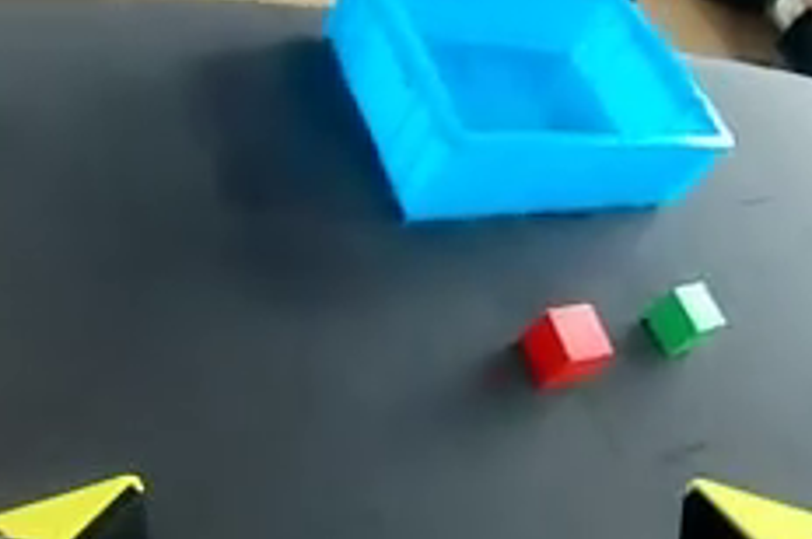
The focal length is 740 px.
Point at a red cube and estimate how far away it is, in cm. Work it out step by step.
Position in the image: (568, 348)
Edge pixels: (526, 359), (605, 330)
Size in pixels = √((605 - 526)² + (359 - 330)²) = 84 px
Real size ≈ 4.2 cm
Depth = focal length · real size / size in pixels = 740 · 4.2 / 84 = 37.0 cm
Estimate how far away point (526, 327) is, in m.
0.379
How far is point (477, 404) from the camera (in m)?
0.337
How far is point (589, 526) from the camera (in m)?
0.315
